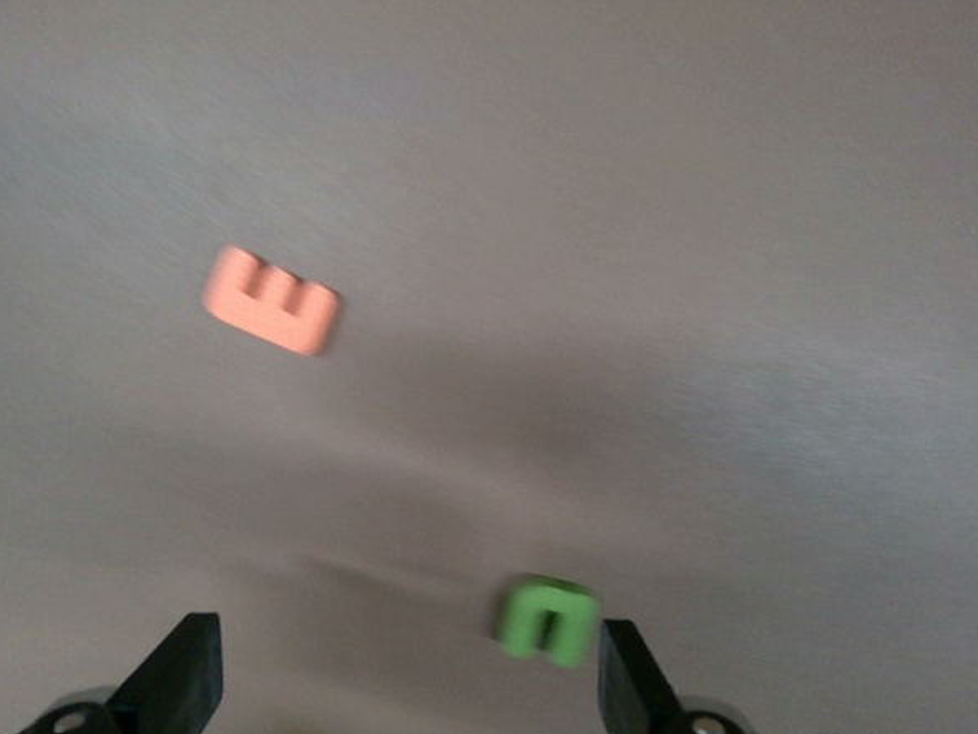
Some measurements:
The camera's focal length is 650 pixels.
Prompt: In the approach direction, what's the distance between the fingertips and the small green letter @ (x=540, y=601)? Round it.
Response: Around 3cm to go.

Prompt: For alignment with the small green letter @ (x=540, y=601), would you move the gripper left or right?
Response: For the small green letter @ (x=540, y=601), it's right.

